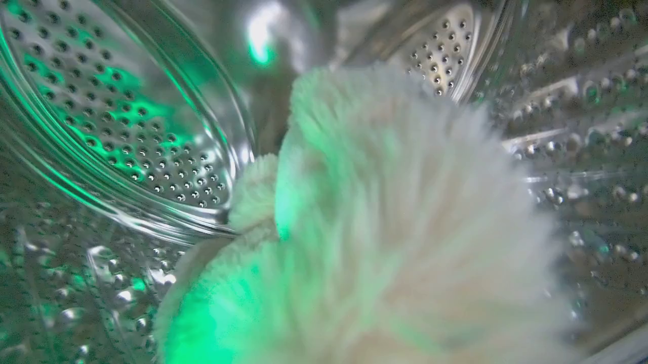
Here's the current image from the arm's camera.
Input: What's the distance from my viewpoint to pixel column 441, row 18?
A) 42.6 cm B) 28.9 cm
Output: B)
